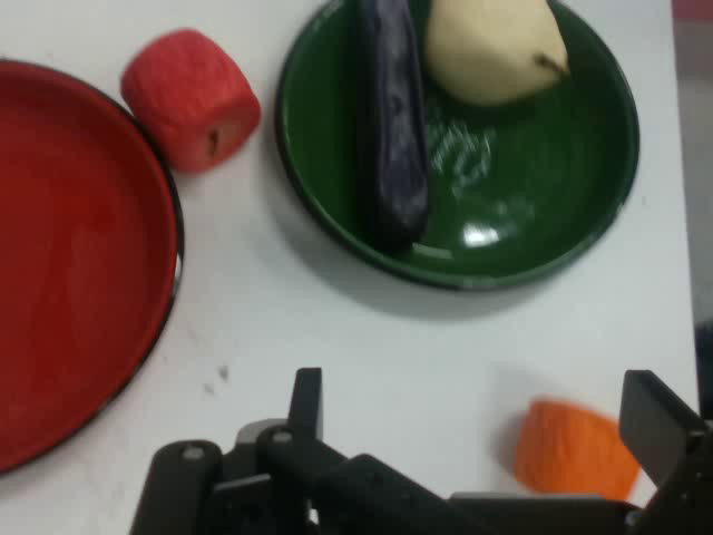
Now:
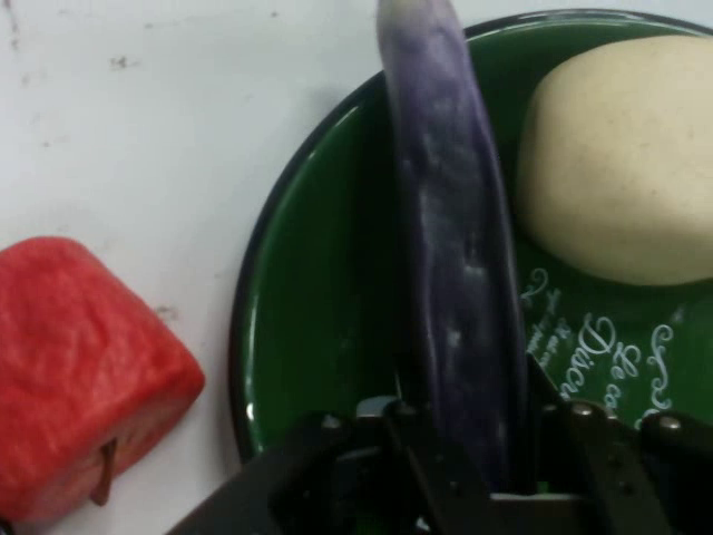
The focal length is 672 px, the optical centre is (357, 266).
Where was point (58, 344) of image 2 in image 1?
[205, 68]
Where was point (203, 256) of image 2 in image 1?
[257, 70]
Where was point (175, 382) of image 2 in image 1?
[253, 99]
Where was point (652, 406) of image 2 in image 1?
[481, 157]
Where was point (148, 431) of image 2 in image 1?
[234, 130]
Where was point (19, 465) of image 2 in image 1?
[188, 112]
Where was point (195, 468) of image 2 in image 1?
[250, 166]
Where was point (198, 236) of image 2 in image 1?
[256, 60]
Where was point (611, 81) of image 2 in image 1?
out of view
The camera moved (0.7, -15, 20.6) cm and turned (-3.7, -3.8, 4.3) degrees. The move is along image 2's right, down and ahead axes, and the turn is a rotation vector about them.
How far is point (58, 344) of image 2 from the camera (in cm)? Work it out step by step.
In image 1: (205, 68)
Lens distortion: small
With the camera's turn undone = (205, 68) rotated by (3.7, 3.8, -4.3) degrees = (232, 33)
Shift in y = 33 - 344 = -311 px
Pixels from centre = 33 - 266 = -233 px
Depth = (focal length * move down - pixels from centre * move ahead) / shift = (672 * (-15) - (-233) * 20.6) / (-311) = (-10080 - (-4799.8)) / (-311) = -5280.2 / (-311) = 17.0 cm
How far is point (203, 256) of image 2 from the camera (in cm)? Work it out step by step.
In image 1: (257, 70)
Lens distortion: small
With the camera's turn undone = (257, 70) rotated by (3.7, 3.8, -4.3) degrees = (284, 30)
Shift in y = 30 - 256 = -226 px
Pixels from centre = 30 - 266 = -236 px
Depth = (focal length * move down - pixels from centre * move ahead) / shift = (672 * (-15) - (-236) * 20.6) / (-226) = (-10080 - (-4861.6)) / (-226) = -5218.4 / (-226) = 23.1 cm
